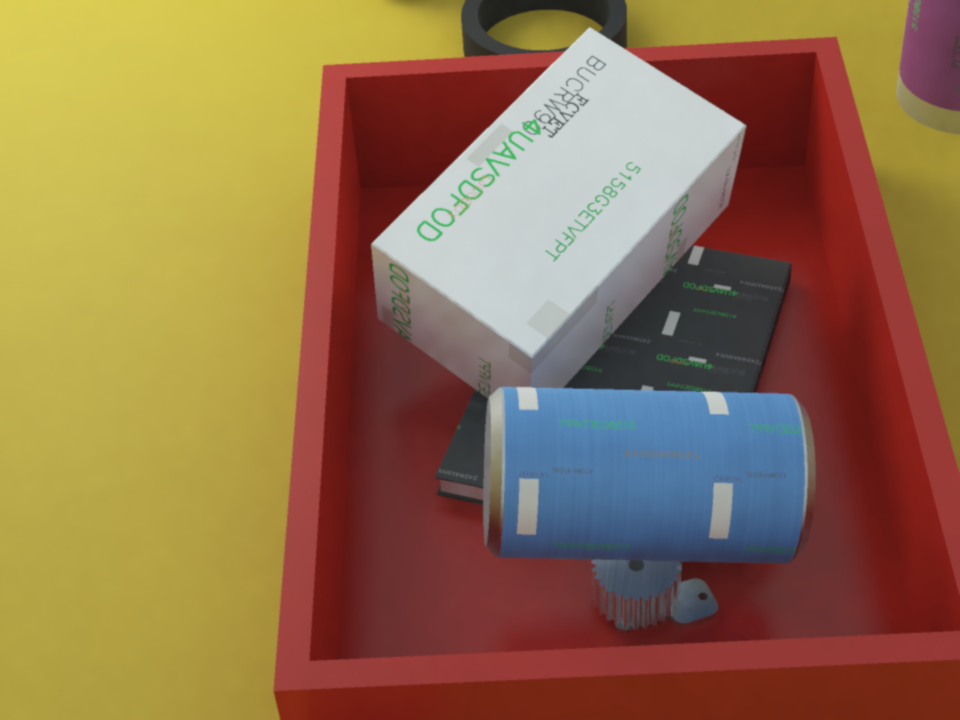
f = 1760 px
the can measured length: 124 mm.
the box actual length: 167 mm.
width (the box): 107 mm.
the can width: 64 mm.
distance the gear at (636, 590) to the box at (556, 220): 167 mm.
